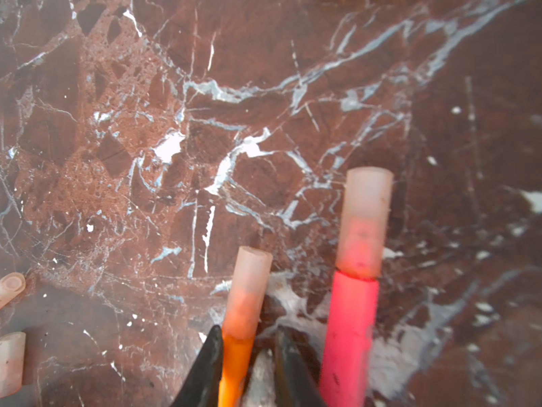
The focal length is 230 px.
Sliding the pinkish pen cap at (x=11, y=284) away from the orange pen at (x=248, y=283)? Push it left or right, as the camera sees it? left
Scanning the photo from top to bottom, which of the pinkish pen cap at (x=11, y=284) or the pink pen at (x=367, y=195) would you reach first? the pink pen
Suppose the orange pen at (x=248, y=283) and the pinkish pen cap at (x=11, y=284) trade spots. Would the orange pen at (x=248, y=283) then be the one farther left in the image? yes
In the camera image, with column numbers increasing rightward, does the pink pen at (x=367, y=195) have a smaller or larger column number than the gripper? larger
